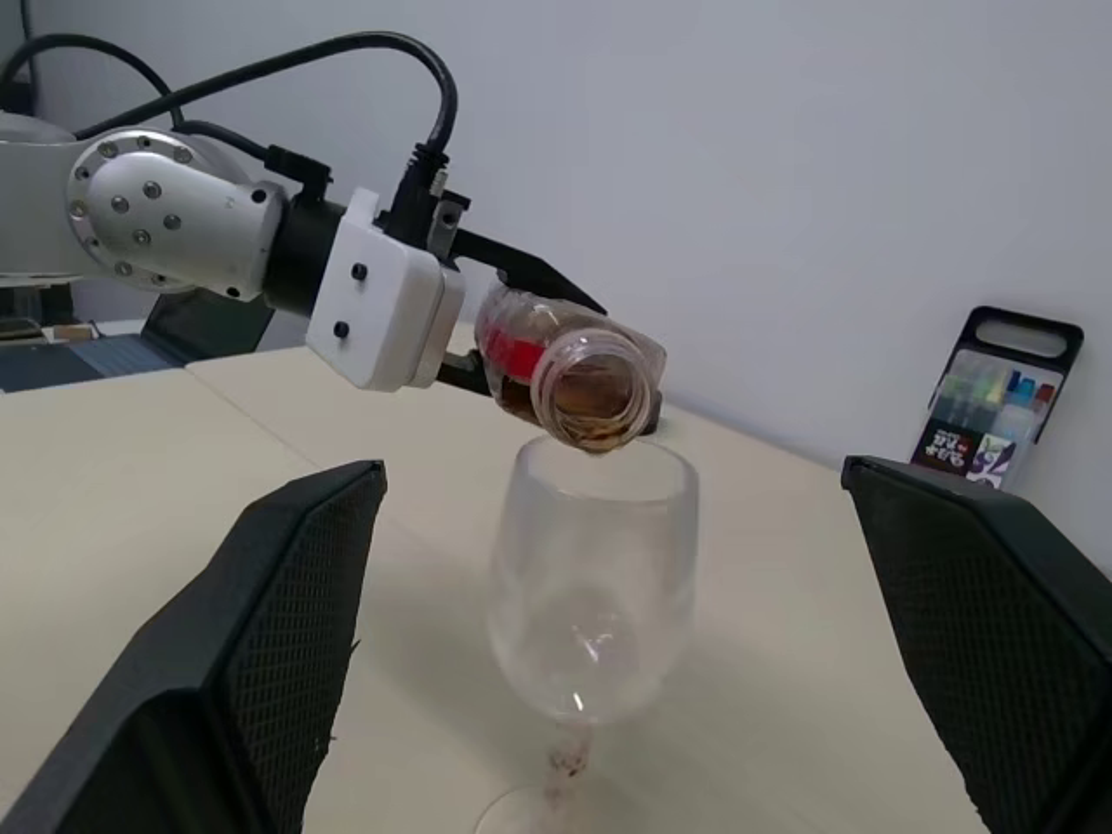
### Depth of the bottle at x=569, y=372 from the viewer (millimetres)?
213 mm

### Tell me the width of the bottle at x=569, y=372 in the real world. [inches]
1.6 in

